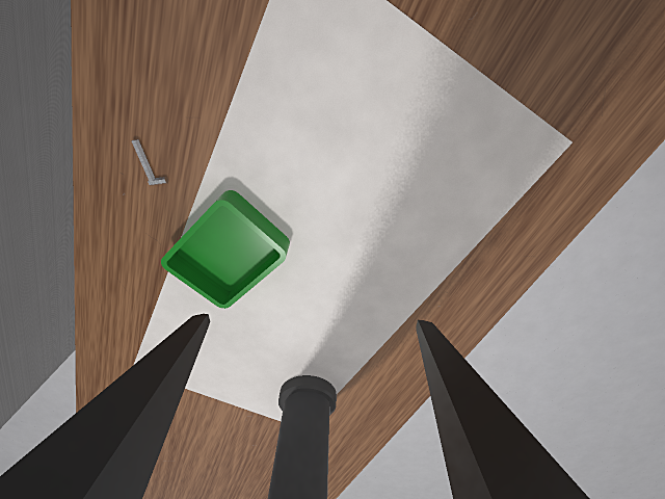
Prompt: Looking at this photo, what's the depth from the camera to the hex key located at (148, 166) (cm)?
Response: Roughly 31.3 centimetres.

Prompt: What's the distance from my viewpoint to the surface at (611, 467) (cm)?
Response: The camera is 188.5 centimetres from the surface at (611, 467).

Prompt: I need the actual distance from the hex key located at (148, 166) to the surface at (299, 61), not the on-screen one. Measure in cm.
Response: 18.2 centimetres or so.

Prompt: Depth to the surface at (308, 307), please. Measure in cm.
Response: Looks like 40.5 centimetres.

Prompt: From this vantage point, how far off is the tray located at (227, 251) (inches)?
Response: Depth: 14.2 inches.

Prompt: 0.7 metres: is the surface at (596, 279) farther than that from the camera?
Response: yes

